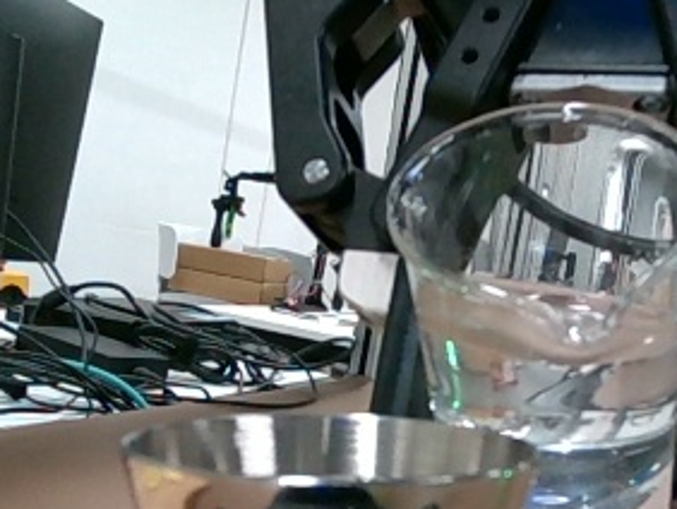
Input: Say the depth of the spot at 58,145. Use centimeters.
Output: 121.3
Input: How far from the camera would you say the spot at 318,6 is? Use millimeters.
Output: 230
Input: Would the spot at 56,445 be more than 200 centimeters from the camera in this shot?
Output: no
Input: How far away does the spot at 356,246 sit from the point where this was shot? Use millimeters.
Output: 216
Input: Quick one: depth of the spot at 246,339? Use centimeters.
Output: 128.1
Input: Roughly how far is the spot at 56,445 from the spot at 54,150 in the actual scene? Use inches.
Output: 23.3
